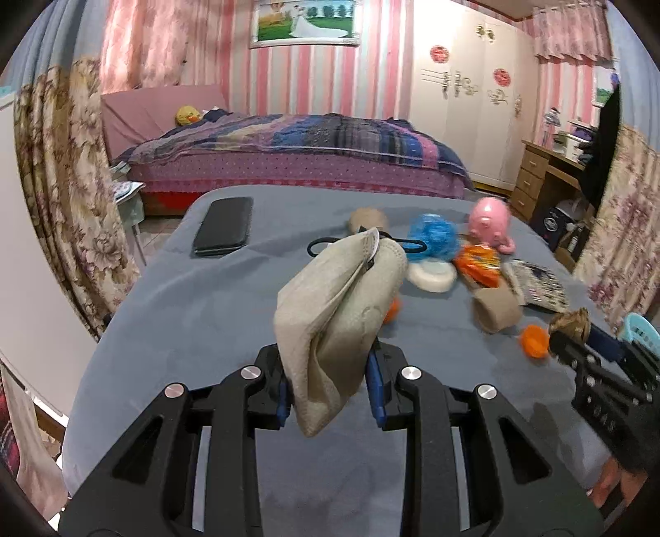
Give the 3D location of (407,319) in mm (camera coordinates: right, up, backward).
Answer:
(78, -56, -245)

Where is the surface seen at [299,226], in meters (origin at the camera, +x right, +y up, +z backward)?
(-0.045, 0.054, -0.368)

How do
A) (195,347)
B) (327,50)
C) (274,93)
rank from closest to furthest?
(195,347) → (327,50) → (274,93)

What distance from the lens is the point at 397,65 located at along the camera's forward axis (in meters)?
2.250

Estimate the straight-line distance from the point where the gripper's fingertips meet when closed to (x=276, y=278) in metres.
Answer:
0.167

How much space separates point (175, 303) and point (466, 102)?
2833 mm

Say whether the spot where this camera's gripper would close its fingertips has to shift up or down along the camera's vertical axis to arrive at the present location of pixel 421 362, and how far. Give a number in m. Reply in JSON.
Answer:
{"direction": "down", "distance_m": 0.053}

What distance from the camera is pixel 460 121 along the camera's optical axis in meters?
2.055

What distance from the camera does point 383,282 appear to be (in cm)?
9.3

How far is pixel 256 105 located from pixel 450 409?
3.407m

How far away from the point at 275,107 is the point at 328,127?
1960 mm

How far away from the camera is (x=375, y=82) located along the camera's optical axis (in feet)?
7.915

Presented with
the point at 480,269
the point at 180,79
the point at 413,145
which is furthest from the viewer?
the point at 180,79

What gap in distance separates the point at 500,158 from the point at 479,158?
0.951 feet

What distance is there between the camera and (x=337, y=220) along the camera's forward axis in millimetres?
384

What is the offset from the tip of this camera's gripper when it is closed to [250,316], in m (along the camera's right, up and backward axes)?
(-0.077, -0.018, -0.108)

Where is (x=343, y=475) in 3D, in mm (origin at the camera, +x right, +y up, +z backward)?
(9, -142, -126)

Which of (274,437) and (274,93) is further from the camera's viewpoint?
(274,93)

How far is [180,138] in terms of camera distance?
51.43 inches

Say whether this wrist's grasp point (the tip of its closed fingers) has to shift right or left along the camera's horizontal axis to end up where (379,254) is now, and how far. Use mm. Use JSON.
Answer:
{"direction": "right", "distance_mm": 20}

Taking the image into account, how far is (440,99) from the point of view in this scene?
1958 mm

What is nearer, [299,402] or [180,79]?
[299,402]

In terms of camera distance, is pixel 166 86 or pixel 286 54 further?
pixel 286 54

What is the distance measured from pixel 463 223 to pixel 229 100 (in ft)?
10.913

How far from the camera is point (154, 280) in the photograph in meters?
0.266

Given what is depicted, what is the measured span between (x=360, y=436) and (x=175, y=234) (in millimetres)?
379

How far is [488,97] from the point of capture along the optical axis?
1.840 meters
